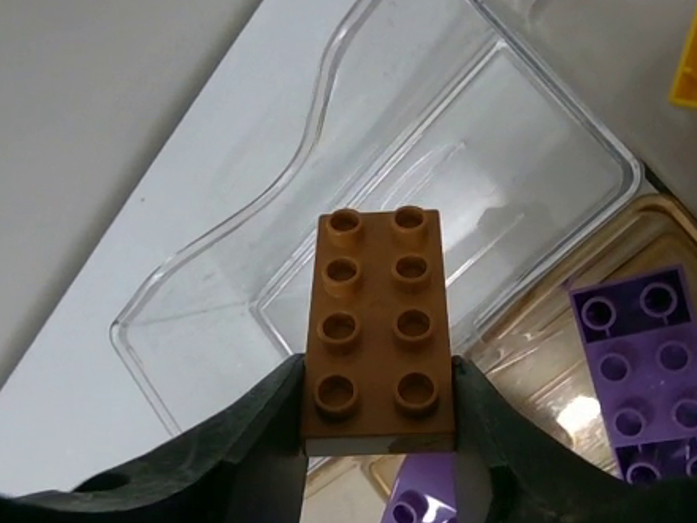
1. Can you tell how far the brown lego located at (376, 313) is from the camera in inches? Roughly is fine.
6
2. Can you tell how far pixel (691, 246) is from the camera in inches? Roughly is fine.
7
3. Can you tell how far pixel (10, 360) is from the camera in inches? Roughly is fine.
14
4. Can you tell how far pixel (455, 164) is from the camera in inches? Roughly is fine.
8
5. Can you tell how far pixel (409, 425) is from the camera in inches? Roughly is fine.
5
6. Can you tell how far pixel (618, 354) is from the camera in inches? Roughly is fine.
7
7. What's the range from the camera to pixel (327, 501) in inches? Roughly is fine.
9
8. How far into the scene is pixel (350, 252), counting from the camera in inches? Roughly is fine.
6
